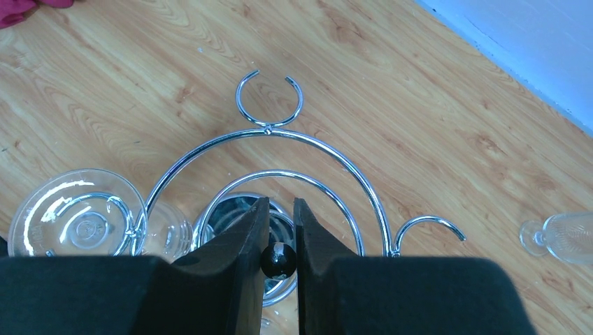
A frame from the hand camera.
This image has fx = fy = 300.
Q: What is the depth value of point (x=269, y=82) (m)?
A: Roughly 0.469 meters from the viewpoint.
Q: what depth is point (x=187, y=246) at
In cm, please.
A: It's 39.1 centimeters away.
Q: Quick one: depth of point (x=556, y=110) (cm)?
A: It's about 54.1 centimeters away.
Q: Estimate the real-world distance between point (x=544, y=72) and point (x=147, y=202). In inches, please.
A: Looks like 27.2 inches.
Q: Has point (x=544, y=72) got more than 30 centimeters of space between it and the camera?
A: yes
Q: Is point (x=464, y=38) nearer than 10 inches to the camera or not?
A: no
